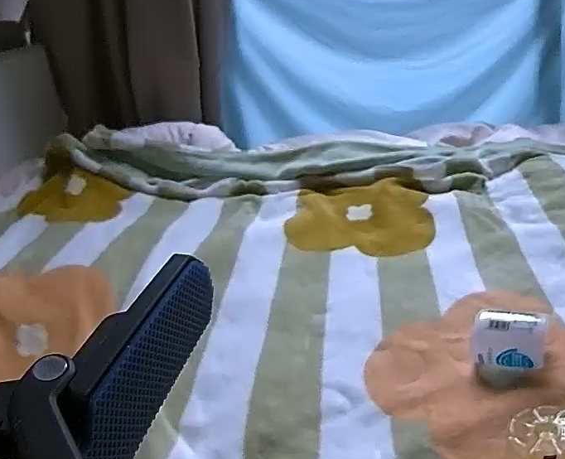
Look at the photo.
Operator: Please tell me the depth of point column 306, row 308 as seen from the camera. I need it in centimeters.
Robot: Estimated at 69.0 centimeters.
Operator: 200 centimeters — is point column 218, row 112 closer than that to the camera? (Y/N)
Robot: Y
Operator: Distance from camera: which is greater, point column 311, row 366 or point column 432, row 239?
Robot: Point column 432, row 239.
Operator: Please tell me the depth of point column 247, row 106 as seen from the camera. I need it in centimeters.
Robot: That's 127.6 centimeters.
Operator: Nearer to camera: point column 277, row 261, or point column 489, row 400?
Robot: That's point column 489, row 400.
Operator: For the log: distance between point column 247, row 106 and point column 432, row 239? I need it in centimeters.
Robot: About 66.6 centimeters, straight-line.
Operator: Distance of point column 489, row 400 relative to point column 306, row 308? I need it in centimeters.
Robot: Close to 27.9 centimeters.
